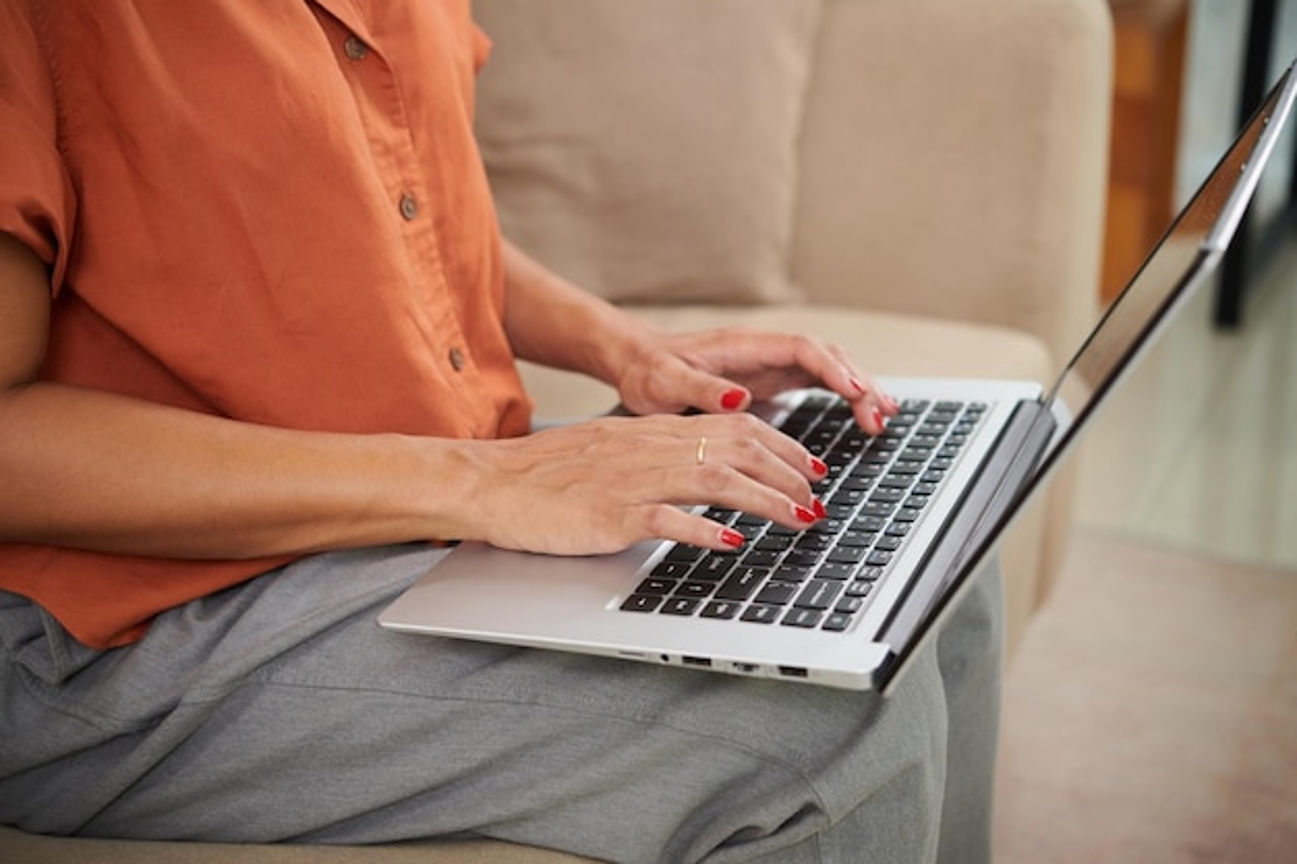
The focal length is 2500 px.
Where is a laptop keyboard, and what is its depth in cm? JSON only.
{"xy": [838, 539], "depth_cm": 114.9}
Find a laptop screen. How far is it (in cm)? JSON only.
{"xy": [1111, 349], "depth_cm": 114.5}
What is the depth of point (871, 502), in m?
1.20
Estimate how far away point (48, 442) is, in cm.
109.3
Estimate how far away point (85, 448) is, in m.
1.10
